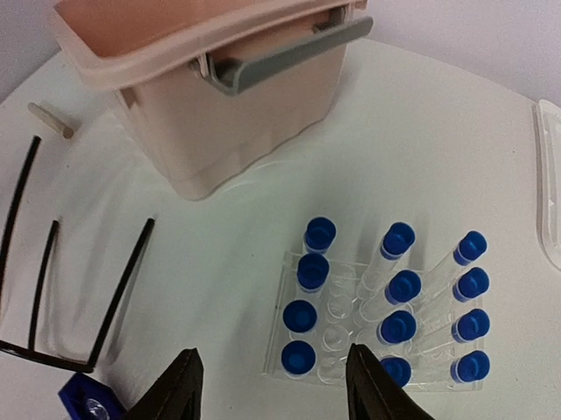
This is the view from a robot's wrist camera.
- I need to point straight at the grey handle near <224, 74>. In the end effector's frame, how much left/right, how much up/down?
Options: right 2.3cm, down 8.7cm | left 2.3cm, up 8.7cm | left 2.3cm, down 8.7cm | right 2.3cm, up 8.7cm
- left 2.3cm, up 8.7cm
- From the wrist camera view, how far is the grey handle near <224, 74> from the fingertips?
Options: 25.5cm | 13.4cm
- 13.4cm
